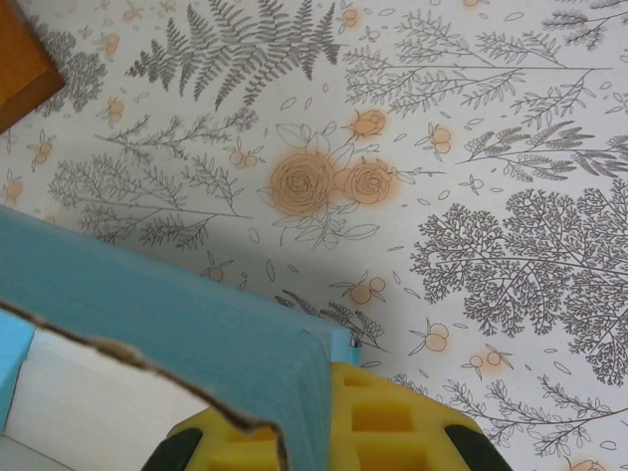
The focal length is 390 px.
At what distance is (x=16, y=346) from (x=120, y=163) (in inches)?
5.18

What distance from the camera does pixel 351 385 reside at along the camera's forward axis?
8.0 cm

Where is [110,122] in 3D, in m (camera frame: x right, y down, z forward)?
(-0.147, -0.081, 0.280)

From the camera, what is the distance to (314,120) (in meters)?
0.252

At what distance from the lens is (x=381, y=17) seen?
0.261 meters

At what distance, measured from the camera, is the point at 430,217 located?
225 mm

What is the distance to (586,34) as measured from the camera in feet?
0.765

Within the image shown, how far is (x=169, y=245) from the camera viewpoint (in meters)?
0.251

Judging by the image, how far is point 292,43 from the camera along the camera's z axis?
0.268 metres

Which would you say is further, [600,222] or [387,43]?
[387,43]

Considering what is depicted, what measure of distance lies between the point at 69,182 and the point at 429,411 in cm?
29.3

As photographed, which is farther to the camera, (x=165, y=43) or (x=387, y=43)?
(x=165, y=43)

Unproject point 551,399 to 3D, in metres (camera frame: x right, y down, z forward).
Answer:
(0.121, 0.084, 0.194)

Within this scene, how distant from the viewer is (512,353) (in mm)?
202

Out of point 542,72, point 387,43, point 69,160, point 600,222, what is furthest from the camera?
point 69,160

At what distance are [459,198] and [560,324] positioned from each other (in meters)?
0.085

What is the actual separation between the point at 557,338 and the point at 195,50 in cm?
29.6
